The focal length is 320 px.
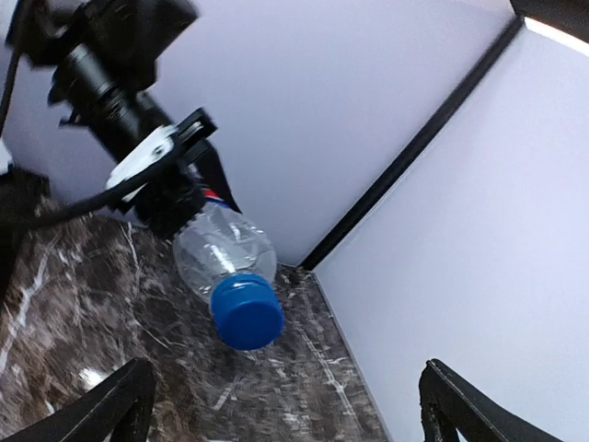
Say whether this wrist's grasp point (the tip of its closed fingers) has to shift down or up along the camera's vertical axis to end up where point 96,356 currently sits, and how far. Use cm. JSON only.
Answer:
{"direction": "down", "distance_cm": 13.2}

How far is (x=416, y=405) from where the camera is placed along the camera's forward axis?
1.848ft

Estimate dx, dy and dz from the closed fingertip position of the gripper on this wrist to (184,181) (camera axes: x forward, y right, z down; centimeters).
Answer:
(5.6, -5.0, -7.2)

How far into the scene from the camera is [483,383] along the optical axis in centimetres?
47.5

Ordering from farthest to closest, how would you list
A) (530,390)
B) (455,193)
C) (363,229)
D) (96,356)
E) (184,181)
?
(363,229) → (455,193) → (530,390) → (96,356) → (184,181)

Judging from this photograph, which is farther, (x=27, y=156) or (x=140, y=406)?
(x=27, y=156)

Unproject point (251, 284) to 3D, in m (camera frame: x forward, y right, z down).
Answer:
(0.131, -0.015, 0.027)

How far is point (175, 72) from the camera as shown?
466 millimetres

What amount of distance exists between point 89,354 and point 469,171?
79.7cm

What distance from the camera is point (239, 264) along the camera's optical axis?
0.506 ft

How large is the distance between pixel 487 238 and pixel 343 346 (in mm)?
413

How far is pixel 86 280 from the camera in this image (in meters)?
0.423

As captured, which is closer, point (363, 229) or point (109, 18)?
point (109, 18)

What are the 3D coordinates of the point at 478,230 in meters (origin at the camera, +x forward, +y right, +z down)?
(0.584, 0.407, 0.019)

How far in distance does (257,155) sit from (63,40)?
1.578 ft

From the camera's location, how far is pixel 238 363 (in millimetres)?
503

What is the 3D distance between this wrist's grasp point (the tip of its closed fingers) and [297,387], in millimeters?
513

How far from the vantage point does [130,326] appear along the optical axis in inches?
16.63

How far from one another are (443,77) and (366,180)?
329 mm

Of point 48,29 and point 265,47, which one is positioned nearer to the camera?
point 48,29

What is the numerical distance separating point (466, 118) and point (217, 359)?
0.758 meters

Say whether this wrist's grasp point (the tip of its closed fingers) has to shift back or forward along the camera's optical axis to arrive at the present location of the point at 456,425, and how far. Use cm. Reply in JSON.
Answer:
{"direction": "back", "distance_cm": 2.6}

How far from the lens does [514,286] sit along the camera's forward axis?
49.0 cm

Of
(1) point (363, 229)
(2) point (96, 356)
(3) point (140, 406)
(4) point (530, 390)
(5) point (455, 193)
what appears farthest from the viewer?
(1) point (363, 229)

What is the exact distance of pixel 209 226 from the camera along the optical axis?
16.4 centimetres

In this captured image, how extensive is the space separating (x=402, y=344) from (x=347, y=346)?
14.2cm

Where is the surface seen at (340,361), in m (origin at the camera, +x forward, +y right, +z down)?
(0.667, 0.126, 0.319)
